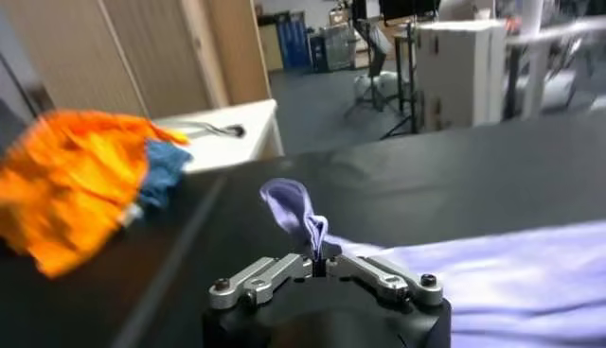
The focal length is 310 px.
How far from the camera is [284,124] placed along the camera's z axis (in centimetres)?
353.0

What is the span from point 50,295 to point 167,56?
169.8cm

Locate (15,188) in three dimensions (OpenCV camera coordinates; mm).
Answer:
(-398, 19, 425)

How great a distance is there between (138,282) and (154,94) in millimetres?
1779

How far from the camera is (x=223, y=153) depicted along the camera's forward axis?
26.13 inches

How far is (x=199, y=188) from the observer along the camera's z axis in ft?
1.67

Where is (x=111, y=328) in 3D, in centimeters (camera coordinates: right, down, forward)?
(-17.5, 13.9, 27.9)

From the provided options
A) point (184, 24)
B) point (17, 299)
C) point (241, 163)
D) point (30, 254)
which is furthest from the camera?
point (184, 24)

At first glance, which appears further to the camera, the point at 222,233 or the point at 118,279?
the point at 222,233

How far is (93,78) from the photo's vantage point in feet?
6.02

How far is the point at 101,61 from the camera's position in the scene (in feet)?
5.86

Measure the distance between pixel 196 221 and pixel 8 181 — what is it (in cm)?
27.0

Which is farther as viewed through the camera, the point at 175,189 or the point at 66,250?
the point at 175,189

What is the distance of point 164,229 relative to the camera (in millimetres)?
411

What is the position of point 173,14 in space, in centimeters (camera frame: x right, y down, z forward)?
(-68.0, -83.9, 161.3)

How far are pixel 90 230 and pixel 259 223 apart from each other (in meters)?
0.21

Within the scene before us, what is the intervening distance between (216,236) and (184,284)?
3.26 inches

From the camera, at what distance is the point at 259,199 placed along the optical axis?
0.49 metres

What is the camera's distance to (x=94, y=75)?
1815 millimetres

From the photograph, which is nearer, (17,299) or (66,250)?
(17,299)

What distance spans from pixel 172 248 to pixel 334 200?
9.52 inches

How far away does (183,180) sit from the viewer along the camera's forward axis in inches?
20.99

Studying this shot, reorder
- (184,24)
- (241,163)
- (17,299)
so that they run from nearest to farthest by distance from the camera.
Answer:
(17,299), (241,163), (184,24)
